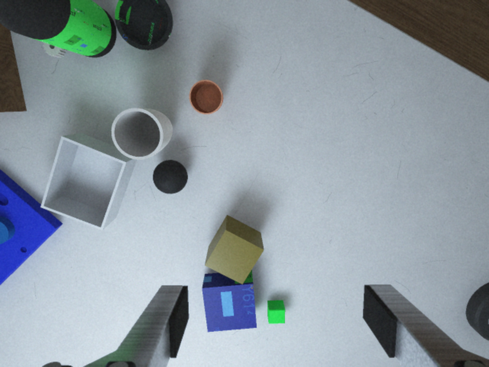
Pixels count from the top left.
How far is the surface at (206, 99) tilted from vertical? roughly 90°
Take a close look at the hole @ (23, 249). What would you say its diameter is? roughly 0.3 in
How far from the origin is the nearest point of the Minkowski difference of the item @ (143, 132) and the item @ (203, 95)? roughly 1.2 in
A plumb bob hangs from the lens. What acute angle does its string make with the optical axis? roughly 14°
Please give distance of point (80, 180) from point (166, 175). roughly 4.7 in
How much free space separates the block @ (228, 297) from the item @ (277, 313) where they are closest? roughly 0.6 in
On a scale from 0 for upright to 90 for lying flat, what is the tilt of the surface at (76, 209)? roughly 0°
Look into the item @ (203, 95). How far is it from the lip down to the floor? roughly 1.5 in
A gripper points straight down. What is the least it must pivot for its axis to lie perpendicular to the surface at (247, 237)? roughly 89°
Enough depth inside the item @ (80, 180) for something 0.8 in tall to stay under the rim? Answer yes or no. yes
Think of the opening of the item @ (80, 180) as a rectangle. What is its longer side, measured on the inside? roughly 3.2 in
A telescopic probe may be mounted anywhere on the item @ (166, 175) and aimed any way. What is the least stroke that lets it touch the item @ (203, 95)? roughly 2.5 in
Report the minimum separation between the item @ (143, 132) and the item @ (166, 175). roughly 0.6 in
